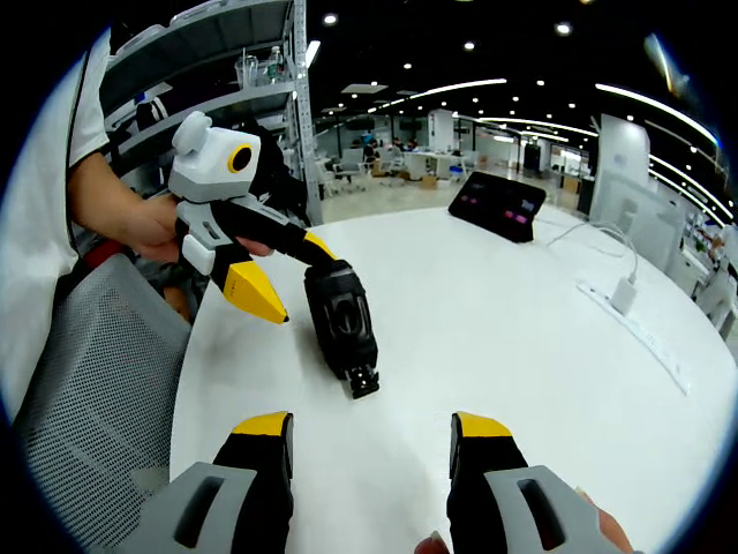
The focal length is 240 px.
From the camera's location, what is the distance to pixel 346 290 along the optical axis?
0.191 metres

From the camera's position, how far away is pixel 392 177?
183.97 inches

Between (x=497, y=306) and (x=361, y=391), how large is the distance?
19.9 centimetres

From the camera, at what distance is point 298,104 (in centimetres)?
71.9

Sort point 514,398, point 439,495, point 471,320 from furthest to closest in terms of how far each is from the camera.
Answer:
point 471,320, point 514,398, point 439,495

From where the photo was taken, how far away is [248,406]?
0.605 ft

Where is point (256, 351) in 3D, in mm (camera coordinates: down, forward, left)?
(66, 243, 127)

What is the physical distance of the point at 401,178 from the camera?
4.567m

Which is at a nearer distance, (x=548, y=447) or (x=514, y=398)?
(x=548, y=447)

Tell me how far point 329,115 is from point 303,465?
6171 mm

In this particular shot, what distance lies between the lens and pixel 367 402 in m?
0.191

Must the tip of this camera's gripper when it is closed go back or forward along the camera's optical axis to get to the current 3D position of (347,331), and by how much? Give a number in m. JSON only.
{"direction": "forward", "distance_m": 0.064}

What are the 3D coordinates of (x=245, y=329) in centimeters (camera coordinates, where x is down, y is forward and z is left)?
(4.7, 27.4, 15.8)

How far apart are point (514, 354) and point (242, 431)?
0.240 m

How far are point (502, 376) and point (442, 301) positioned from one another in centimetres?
12.7

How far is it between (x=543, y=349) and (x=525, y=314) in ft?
0.196

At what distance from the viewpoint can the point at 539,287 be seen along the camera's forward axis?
30.0 cm

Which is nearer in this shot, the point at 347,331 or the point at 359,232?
the point at 347,331

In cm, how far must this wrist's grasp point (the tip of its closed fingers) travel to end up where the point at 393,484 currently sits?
7.1

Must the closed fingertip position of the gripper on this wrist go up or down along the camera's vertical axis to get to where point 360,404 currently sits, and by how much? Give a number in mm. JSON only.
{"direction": "down", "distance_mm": 33}

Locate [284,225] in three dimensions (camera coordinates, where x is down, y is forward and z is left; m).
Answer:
(-0.063, 0.217, 0.083)

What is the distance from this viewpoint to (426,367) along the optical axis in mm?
217

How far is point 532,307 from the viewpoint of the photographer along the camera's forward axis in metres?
0.267

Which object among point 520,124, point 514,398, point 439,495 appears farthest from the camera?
point 520,124

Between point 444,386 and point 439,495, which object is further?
point 444,386

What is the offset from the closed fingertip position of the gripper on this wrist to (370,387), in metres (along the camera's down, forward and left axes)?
(0.018, 0.068, 0.004)

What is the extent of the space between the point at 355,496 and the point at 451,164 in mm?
4993
